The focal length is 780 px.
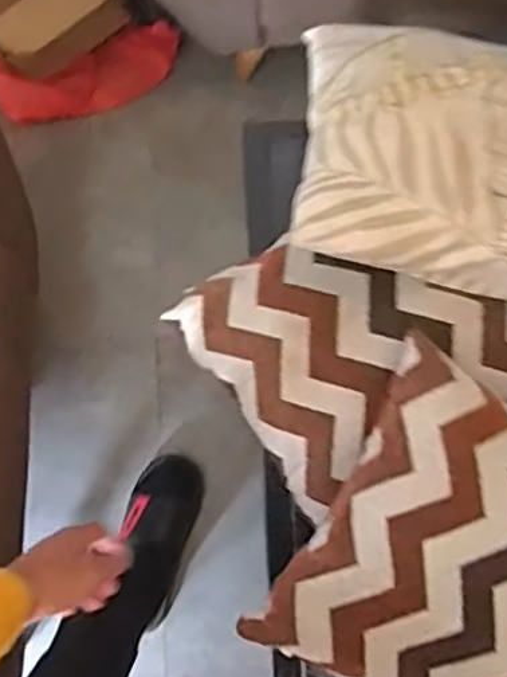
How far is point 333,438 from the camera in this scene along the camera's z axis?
711mm

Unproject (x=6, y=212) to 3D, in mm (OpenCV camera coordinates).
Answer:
(-323, -164, 995)

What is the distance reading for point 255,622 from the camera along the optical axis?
663 mm

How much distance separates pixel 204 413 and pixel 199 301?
613 mm

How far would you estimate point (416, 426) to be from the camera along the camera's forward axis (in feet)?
2.095

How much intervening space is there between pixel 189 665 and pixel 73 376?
1.676 ft

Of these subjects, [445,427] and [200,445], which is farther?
[200,445]

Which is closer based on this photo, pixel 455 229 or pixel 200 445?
pixel 455 229

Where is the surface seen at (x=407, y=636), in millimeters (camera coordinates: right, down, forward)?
(121, 235, 638)

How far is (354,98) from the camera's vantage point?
2.315ft

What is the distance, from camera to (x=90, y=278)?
1364 millimetres

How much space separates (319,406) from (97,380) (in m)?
0.738

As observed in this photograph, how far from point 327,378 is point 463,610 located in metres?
0.218

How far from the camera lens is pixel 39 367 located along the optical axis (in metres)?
1.359

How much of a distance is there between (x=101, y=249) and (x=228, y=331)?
2.253ft

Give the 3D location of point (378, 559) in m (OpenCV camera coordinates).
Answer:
(0.098, 0.172, 0.627)

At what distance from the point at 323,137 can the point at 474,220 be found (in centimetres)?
16.0

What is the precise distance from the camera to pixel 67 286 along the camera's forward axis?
1363mm

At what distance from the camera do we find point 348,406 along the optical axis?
705 millimetres

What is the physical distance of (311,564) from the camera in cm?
65.3
